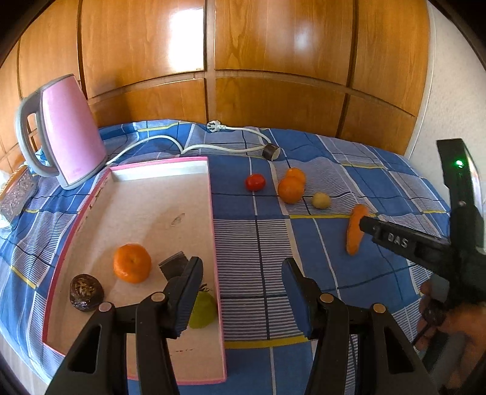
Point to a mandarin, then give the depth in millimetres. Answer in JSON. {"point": [132, 263], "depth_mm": 148}
